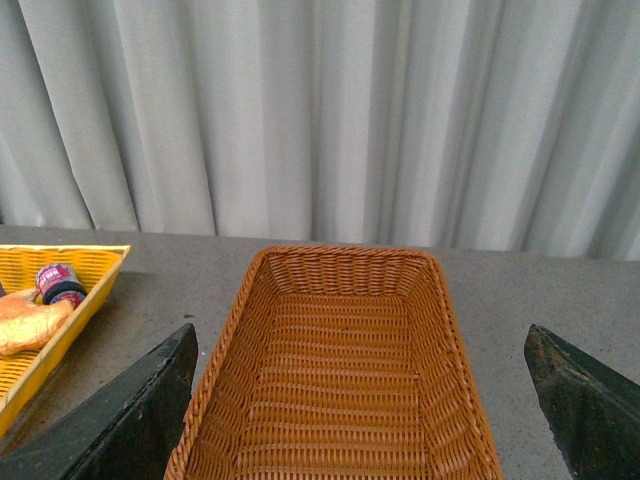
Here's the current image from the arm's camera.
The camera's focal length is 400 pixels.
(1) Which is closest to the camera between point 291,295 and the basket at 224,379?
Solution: the basket at 224,379
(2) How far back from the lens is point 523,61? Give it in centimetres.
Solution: around 54.2 centimetres
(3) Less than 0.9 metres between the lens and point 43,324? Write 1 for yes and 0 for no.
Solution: 1
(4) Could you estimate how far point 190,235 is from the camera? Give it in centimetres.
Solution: around 71.2 centimetres
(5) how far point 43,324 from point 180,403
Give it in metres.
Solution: around 0.454 metres
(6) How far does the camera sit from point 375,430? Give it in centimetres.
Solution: around 37.2 centimetres
